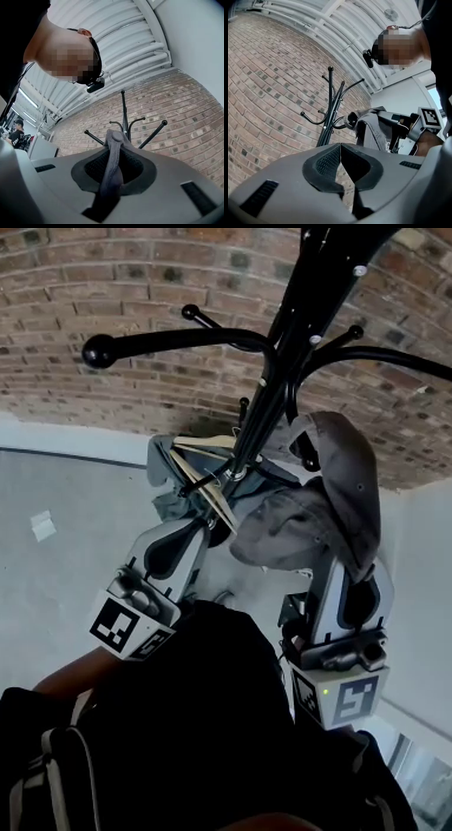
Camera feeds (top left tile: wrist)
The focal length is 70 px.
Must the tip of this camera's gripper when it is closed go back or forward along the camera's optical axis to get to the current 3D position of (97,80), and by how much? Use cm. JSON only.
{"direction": "forward", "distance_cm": 16.6}

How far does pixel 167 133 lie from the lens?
403mm

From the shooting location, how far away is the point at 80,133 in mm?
1047

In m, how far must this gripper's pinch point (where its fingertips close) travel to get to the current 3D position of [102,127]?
0.769

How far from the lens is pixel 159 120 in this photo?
0.508m

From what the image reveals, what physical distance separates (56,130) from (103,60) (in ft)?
9.716

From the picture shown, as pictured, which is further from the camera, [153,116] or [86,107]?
[86,107]

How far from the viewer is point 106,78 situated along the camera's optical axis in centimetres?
109.5

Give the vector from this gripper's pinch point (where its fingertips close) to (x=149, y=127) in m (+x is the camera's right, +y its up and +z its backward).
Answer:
(0.326, -0.087, -0.416)

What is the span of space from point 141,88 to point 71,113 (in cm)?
217.0

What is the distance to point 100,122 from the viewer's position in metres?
0.939

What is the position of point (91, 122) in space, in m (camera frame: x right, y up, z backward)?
(-0.338, -0.177, -1.064)

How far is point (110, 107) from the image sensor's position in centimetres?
104.3

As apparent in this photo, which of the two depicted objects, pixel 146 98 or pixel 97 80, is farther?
pixel 146 98

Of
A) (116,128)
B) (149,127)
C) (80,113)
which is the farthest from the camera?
(80,113)

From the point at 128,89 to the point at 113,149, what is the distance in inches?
44.33

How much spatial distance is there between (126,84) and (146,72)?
1.382ft

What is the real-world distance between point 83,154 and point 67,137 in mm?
1562

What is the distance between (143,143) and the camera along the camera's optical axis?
0.737 feet

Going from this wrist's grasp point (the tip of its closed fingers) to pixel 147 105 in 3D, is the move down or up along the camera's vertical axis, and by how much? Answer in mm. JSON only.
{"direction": "up", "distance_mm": 125}

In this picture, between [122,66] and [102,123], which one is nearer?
[102,123]

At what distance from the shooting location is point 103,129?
2.696 ft

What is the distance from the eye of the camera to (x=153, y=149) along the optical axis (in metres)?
0.401

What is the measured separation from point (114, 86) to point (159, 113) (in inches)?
36.37

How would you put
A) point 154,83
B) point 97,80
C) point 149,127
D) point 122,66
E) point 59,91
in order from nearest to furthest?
point 97,80 → point 149,127 → point 154,83 → point 122,66 → point 59,91

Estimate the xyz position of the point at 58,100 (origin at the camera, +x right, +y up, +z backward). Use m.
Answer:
(-2.042, 0.462, -2.140)

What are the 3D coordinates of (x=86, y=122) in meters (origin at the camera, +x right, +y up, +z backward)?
(-0.479, -0.196, -1.164)
